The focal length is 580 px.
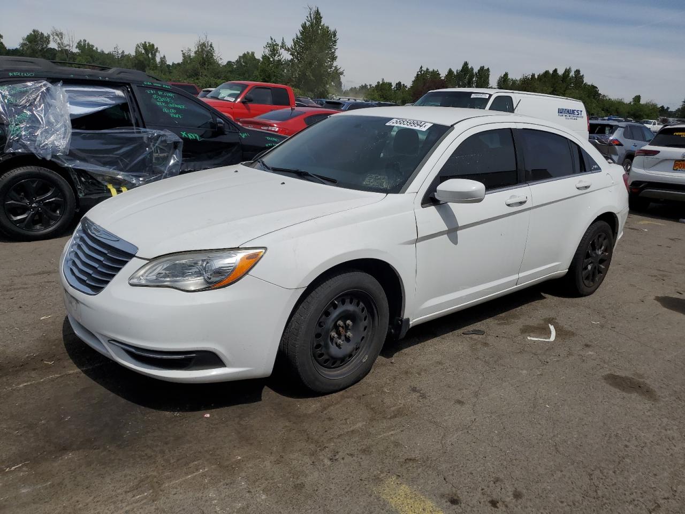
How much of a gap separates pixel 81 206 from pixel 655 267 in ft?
21.6

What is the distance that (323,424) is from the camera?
10.4 ft

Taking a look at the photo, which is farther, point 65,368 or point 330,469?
point 65,368

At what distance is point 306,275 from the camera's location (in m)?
3.05

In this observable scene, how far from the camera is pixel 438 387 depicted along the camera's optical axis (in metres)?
3.65

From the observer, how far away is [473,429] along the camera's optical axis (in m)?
3.21

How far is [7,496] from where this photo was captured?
2.47m

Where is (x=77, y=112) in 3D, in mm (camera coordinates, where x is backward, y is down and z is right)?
(-6340, -1575, -2885)

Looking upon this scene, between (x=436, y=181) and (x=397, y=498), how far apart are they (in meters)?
2.00

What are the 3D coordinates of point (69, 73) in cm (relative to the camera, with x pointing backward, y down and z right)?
(-638, -201, -299)

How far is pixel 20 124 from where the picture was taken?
19.4ft

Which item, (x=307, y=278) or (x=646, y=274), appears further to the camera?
(x=646, y=274)

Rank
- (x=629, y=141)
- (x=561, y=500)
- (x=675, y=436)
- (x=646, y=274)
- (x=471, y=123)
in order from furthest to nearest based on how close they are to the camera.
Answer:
(x=629, y=141) > (x=646, y=274) > (x=471, y=123) > (x=675, y=436) > (x=561, y=500)

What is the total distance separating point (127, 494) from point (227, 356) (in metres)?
0.76

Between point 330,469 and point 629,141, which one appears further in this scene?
point 629,141

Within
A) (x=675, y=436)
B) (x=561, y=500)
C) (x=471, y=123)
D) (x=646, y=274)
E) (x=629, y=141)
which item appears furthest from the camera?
(x=629, y=141)

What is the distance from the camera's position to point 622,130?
50.2ft

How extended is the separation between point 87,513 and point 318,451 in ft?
3.52

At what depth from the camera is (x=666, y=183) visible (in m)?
10.1

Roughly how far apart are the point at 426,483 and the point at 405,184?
1802 millimetres

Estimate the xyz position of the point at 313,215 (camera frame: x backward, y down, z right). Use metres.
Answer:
(-3.26, -0.23, -0.16)

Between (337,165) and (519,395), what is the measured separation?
1.92 m

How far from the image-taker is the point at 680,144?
399 inches
